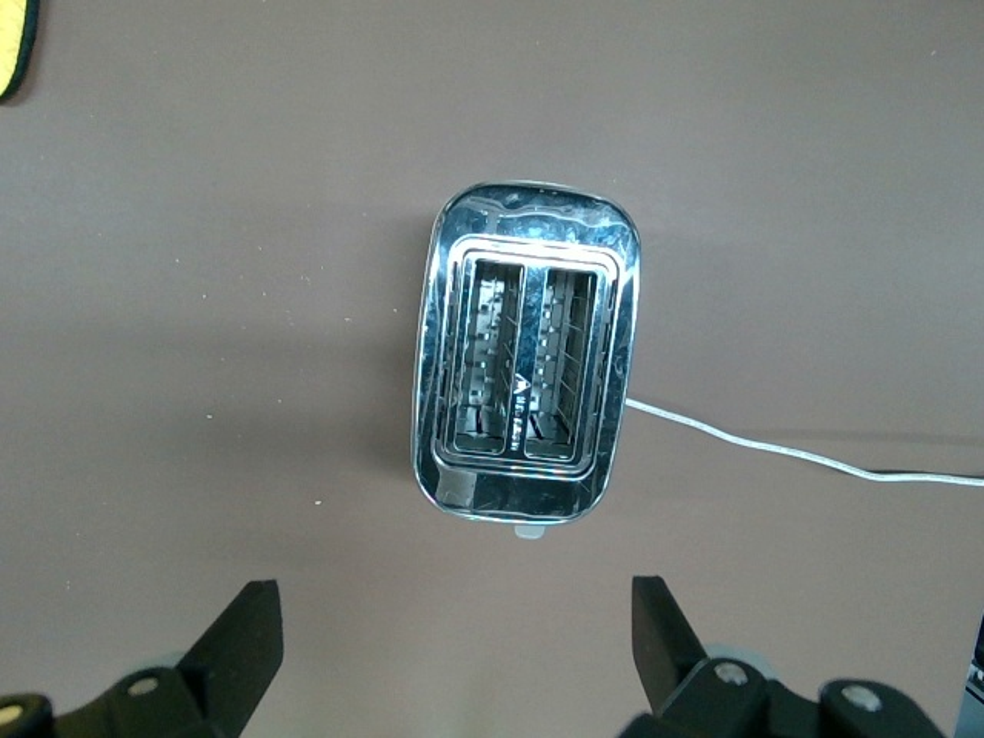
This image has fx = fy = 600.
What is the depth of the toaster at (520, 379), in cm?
43.5
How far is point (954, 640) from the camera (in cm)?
67.6
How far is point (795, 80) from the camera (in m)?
0.579
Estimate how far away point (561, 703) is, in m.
0.672
